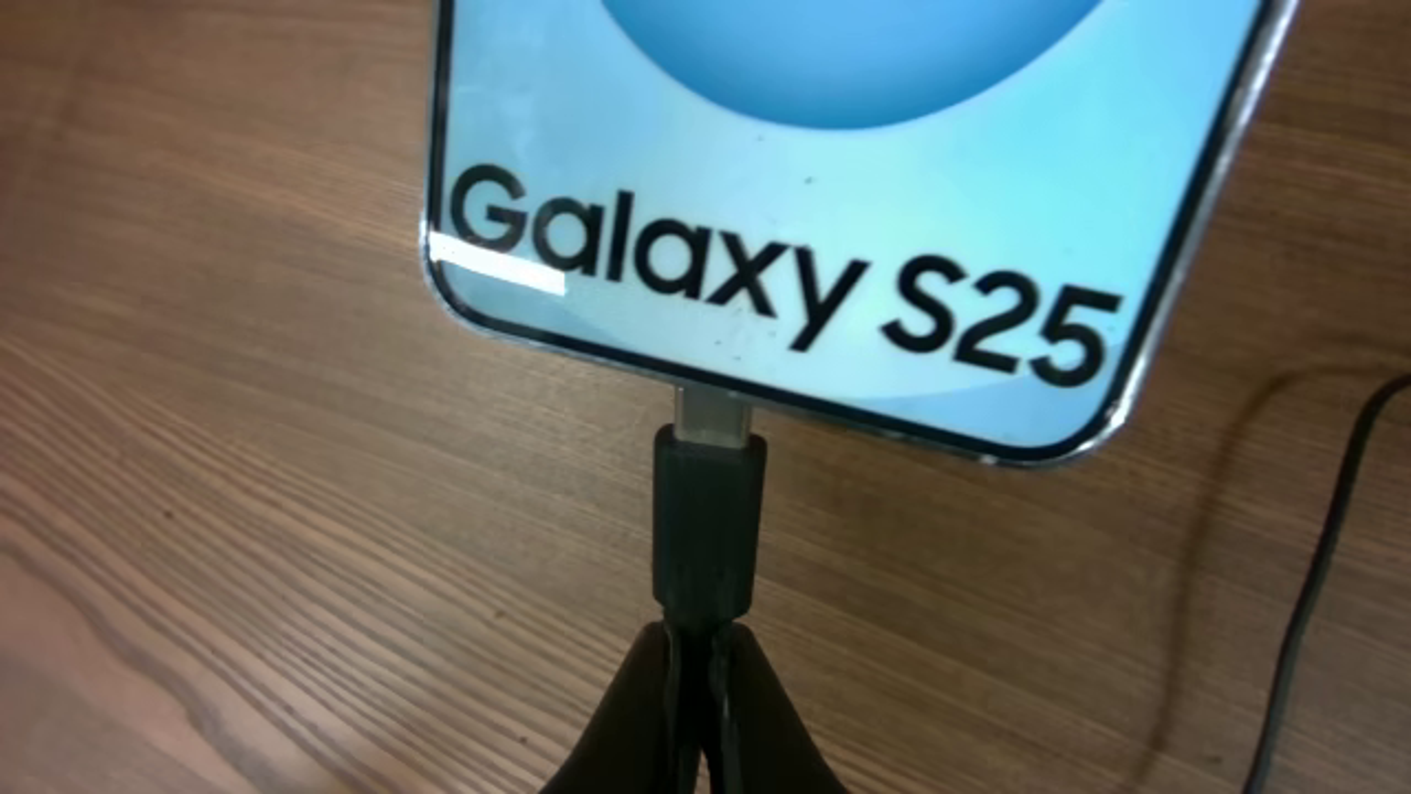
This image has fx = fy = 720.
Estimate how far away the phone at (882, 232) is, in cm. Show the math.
True span ≈ 7.3 cm
Opposite edges: (424, 232), (1198, 232)
Span in the image = 1198 - 424 = 774 px
Distance = focal length × true span / span in the image = 720 × 7.3 / 774 = 6.8 cm
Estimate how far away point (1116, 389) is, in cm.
6.4
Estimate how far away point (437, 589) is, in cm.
32.3
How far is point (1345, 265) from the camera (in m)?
0.26
